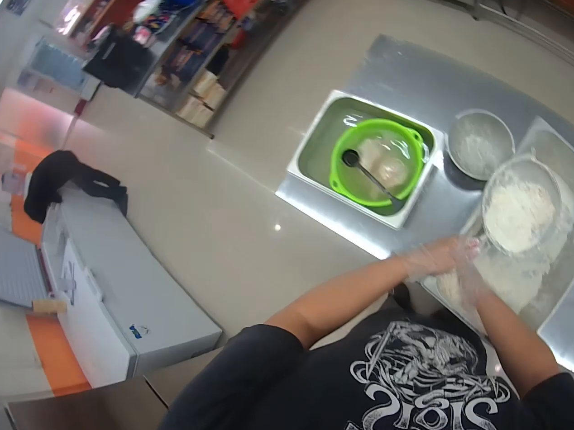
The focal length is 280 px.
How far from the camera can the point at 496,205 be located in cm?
48.0

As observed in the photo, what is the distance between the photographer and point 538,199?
439mm

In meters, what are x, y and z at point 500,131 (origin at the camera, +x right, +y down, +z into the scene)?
(0.598, -0.242, 0.592)

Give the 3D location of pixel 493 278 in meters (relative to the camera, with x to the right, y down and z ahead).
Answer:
(0.550, 0.182, 0.586)

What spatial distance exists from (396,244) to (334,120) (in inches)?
15.19

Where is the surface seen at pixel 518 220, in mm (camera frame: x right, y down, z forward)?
(510, 16, 460)

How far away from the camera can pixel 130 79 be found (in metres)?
1.464

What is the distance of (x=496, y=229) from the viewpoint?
1.565ft

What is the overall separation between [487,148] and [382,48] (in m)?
0.520

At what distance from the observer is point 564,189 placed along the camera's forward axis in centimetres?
50.1

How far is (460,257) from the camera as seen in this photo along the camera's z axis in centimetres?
44.8

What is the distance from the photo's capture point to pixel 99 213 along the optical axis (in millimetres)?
2409

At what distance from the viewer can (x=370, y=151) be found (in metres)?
0.692

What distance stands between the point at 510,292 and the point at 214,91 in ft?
7.355

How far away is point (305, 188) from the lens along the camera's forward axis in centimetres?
85.8

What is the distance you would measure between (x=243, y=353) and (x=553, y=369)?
52.9 cm

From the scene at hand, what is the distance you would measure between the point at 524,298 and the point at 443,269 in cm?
36.2
